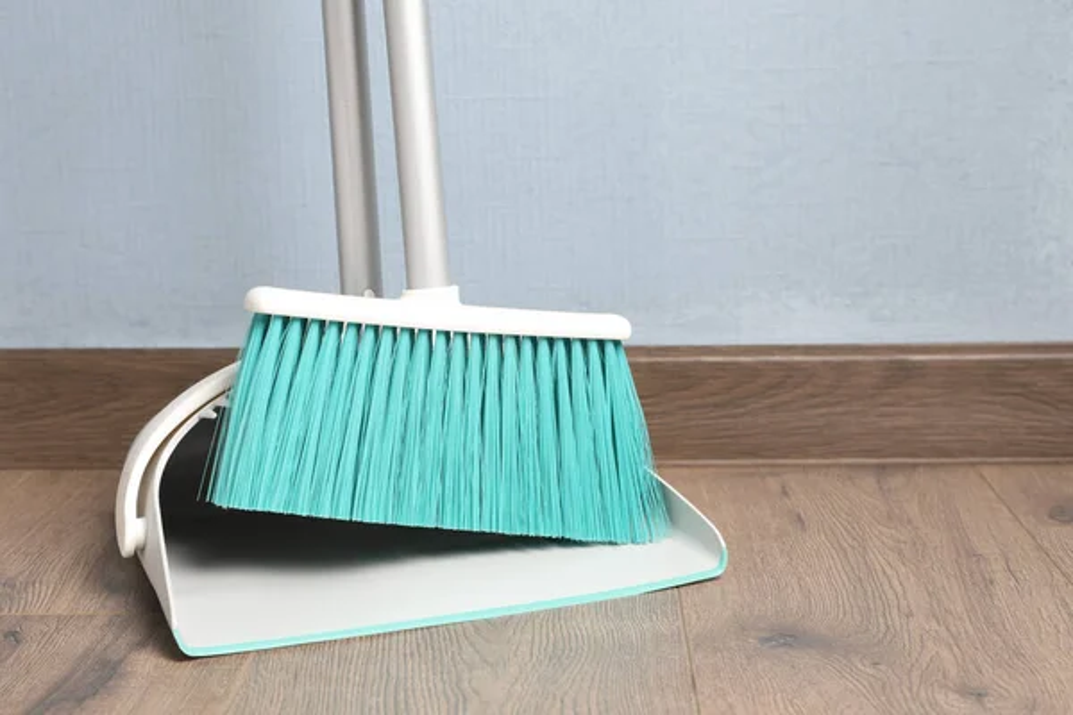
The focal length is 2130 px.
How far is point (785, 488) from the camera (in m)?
1.239
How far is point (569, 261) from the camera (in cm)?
126.5
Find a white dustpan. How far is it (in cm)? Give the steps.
Position in the image: (353, 558)
Opposite edges: (117, 531), (718, 574)
Apparent span = √((718 − 117)² + (574 − 531)²) = 603 px
Real span ≈ 30.6 cm
Depth = focal length × real span / apparent span = 2130 × 30.6 / 603 = 108.1 cm
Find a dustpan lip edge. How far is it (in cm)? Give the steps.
Position in the image: (456, 619)
Opposite edges: (183, 651), (725, 571)
Apparent span = √((725 − 183)² + (651 − 571)²) = 548 px
Real span ≈ 25.4 cm
Depth = focal length × real span / apparent span = 2130 × 25.4 / 548 = 98.7 cm
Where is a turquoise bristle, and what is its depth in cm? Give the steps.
Position in the image: (439, 433)
Opposite edges: (228, 412), (650, 454)
Apparent span = √((650 − 228)² + (454 − 412)²) = 424 px
Real span ≈ 21.4 cm
Depth = focal length × real span / apparent span = 2130 × 21.4 / 424 = 107.5 cm
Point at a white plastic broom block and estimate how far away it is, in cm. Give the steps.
Position in the image: (435, 315)
Opposite edges: (245, 301), (628, 329)
Apparent span = √((628 − 245)² + (329 − 301)²) = 384 px
Real span ≈ 19.3 cm
Depth = focal length × real span / apparent span = 2130 × 19.3 / 384 = 107.1 cm
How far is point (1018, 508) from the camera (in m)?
1.193
